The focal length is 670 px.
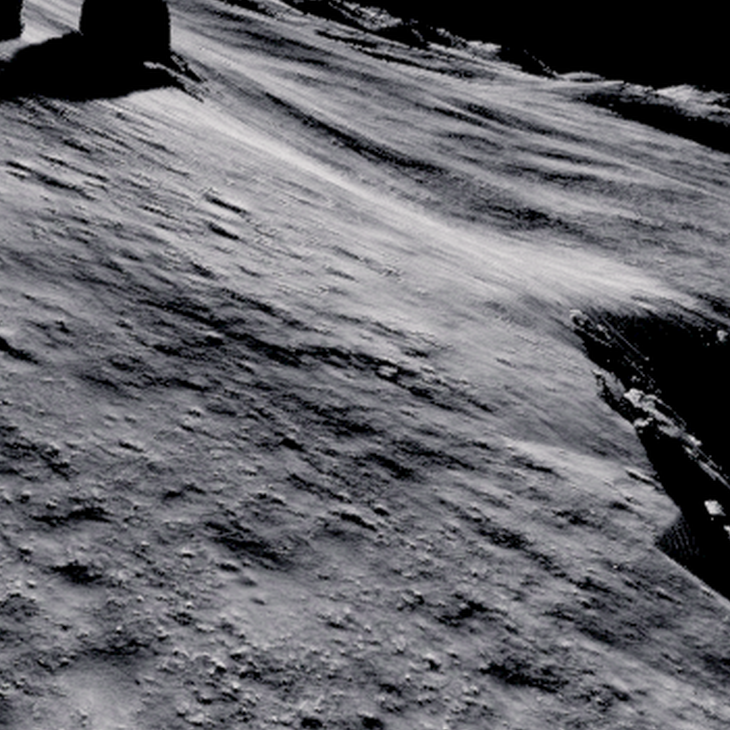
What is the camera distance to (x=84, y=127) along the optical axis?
23.9 metres

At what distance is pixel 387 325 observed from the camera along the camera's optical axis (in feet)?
60.7

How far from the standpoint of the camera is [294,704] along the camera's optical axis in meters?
7.87

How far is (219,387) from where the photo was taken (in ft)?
41.6

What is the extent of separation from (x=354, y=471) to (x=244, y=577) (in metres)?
3.56

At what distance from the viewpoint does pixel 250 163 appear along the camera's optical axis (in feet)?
101

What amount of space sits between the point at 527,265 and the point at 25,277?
38.4m

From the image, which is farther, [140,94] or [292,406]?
[140,94]

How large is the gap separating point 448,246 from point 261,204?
39.7 ft

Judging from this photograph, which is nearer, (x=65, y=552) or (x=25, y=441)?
(x=65, y=552)

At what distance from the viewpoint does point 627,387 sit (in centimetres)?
2475

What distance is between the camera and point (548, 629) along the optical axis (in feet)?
34.9

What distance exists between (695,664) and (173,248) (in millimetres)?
14169

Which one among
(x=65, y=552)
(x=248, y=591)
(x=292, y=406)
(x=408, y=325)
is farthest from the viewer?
(x=408, y=325)

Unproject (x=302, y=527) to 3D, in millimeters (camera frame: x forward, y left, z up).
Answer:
(10438, 1018, -2514)

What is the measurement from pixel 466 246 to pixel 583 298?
8077 millimetres

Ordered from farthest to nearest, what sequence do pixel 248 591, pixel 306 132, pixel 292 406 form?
pixel 306 132 > pixel 292 406 > pixel 248 591

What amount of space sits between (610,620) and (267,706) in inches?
246

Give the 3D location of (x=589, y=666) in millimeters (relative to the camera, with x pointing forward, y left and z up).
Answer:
(10318, -3191, -4361)

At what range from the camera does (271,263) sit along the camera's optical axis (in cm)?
1908

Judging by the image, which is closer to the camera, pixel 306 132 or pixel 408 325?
pixel 408 325

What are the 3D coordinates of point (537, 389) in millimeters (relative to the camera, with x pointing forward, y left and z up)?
(18823, -4566, -631)

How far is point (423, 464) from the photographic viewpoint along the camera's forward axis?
1329 centimetres
